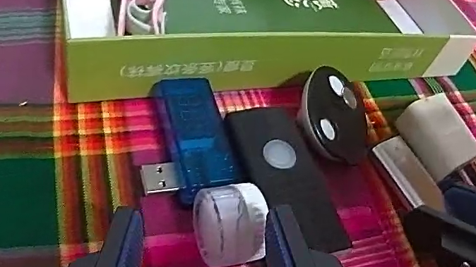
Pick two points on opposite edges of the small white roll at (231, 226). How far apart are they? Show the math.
Real size ≈ 2.7 cm
Opposite edges: (225, 185), (237, 265)
Size in pixels = sqrt((237 - 225)^2 + (265 - 185)^2) = 81 px
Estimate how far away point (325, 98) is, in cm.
18.1
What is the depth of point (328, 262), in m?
0.091
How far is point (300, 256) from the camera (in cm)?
9.4
